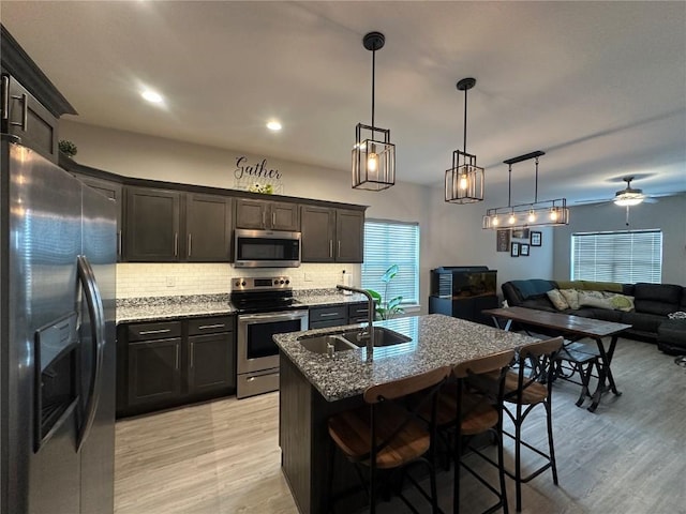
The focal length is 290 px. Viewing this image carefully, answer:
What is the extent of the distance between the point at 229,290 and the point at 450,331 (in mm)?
2670

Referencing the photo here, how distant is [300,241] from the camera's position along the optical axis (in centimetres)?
389

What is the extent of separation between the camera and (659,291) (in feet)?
18.9

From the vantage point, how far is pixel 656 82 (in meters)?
2.13

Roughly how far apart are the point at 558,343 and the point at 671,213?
264 inches

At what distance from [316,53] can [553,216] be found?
3.31m

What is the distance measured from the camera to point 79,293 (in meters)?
1.12

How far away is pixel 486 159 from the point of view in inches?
155

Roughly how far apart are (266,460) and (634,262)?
844 centimetres

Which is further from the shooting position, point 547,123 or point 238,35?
point 547,123

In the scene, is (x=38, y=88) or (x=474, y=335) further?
(x=474, y=335)

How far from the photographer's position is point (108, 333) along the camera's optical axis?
1.53 m

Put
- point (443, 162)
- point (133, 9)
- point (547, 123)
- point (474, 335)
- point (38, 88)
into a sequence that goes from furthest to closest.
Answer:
1. point (443, 162)
2. point (547, 123)
3. point (474, 335)
4. point (133, 9)
5. point (38, 88)

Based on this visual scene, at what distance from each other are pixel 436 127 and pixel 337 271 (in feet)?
7.89

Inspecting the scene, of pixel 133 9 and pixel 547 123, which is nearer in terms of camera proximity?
pixel 133 9

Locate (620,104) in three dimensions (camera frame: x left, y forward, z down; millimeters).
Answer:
(-2315, 2436, -1276)

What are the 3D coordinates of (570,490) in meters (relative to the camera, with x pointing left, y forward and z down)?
(-1.53, 1.96, 1.57)

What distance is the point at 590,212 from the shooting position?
23.4 feet

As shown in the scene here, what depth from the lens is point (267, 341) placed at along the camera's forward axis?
3303mm

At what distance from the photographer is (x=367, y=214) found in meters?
4.89

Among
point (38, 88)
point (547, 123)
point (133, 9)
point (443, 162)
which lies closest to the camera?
point (38, 88)

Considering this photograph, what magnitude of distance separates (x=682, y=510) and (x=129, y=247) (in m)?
4.75

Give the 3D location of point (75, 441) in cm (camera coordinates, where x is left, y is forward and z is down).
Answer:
(101, 110, 70)
